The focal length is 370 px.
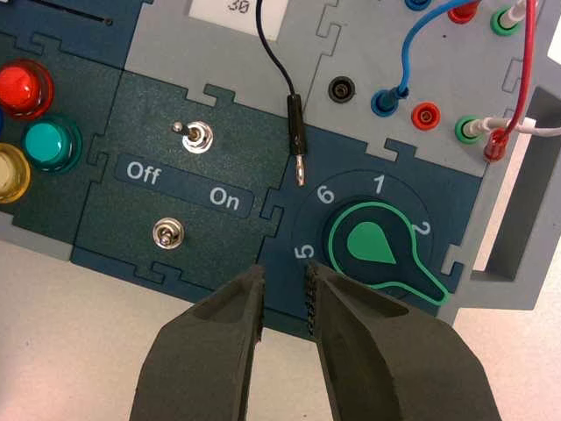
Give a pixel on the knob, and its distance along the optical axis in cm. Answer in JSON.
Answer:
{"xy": [371, 246], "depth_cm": 17.5}

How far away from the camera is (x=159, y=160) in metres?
0.195

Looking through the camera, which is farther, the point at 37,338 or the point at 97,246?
the point at 37,338

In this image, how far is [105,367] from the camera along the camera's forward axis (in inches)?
11.35

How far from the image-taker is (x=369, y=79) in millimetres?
193

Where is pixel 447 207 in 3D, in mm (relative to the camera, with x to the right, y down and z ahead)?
(86, -2, 196)

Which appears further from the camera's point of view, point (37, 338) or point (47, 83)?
point (37, 338)

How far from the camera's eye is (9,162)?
0.189m

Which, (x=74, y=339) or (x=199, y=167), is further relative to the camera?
(x=74, y=339)

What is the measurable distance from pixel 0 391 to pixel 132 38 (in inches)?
11.70

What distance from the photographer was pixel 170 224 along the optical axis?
195mm

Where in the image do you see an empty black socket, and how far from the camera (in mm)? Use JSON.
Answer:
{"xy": [342, 88], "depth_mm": 192}

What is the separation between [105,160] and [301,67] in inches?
4.52

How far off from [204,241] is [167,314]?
12.1 centimetres

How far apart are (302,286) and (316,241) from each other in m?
0.025

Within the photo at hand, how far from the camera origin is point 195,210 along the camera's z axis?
7.70 inches

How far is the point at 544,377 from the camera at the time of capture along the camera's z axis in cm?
28.6

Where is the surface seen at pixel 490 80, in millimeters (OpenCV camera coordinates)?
(107, -66, 193)

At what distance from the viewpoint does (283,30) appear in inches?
7.57
